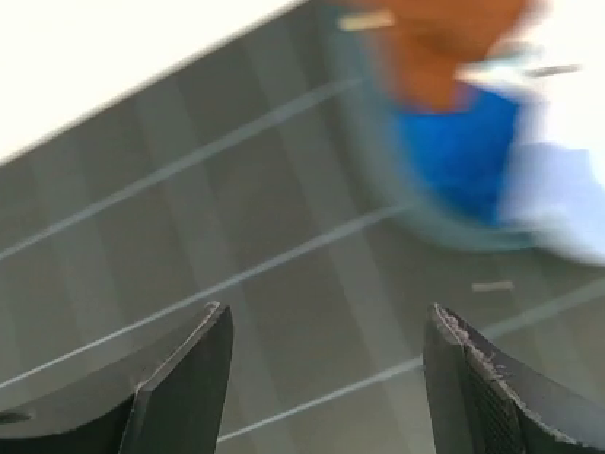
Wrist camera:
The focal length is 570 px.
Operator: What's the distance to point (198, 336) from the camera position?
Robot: 11.4 cm
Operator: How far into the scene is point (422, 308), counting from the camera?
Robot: 39.6 cm
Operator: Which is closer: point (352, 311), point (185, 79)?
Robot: point (352, 311)
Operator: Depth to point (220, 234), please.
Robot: 45.4 cm
